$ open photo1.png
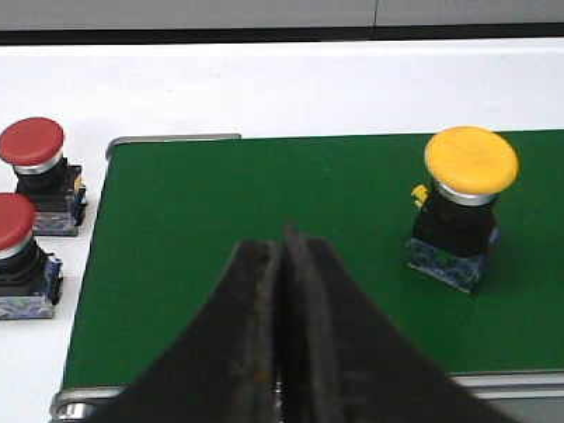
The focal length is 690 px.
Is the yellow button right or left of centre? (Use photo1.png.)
right

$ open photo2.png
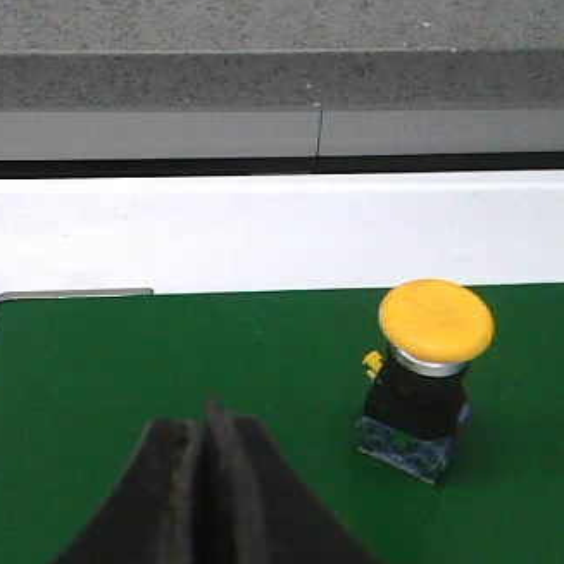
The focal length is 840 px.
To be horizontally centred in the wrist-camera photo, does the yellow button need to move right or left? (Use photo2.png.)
left

